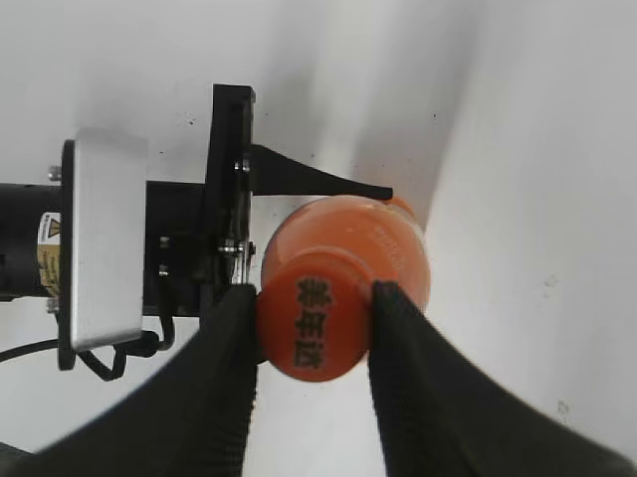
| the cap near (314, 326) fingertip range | 6 millimeters |
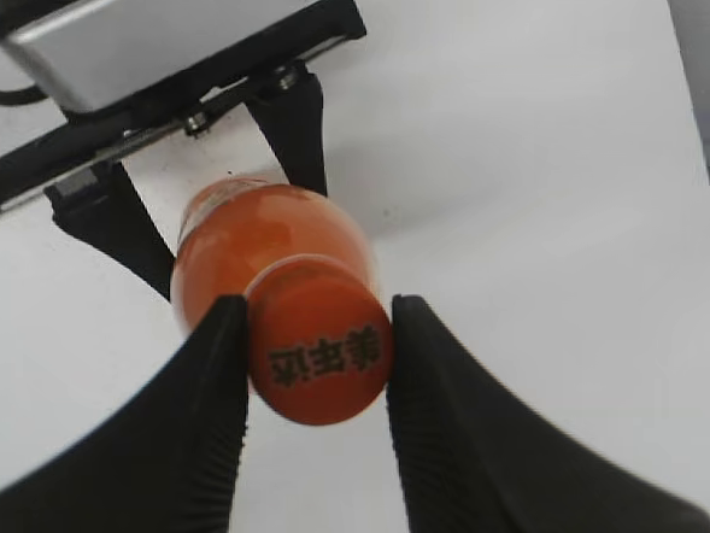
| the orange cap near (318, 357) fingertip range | 8 millimeters |
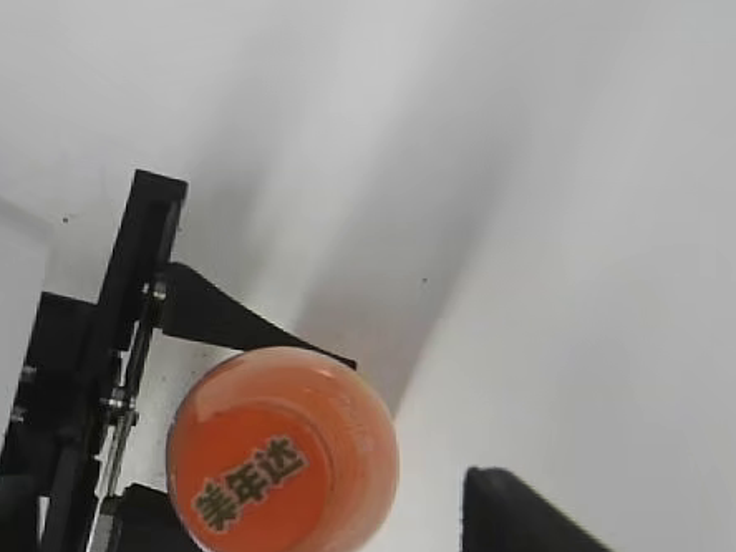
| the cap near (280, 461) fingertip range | 34 millimeters |
